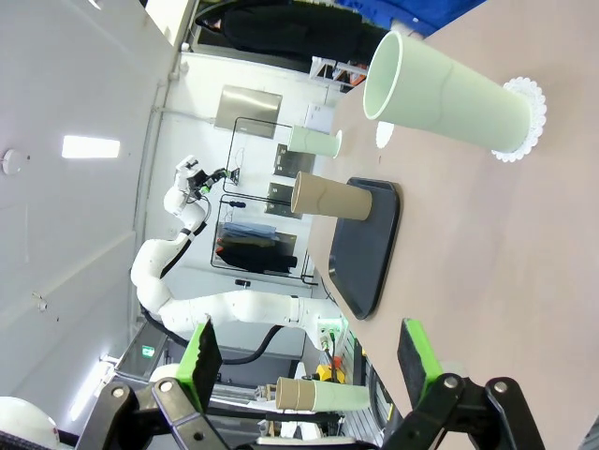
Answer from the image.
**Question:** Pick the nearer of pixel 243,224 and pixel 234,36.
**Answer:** It's pixel 234,36.

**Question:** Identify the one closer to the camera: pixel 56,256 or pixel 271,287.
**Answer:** Going with pixel 56,256.

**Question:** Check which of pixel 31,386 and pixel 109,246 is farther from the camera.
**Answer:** Pixel 109,246 is the more distant one.

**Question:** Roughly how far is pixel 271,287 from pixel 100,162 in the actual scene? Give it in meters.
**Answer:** Best guess: 2.68 m.

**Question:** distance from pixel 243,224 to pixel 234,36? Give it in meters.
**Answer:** I get 2.57 m.

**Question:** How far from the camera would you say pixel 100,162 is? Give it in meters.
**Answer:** Pixel 100,162 sits about 2.74 m away.

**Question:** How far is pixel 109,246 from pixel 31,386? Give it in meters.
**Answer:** That's roughly 1.84 m.

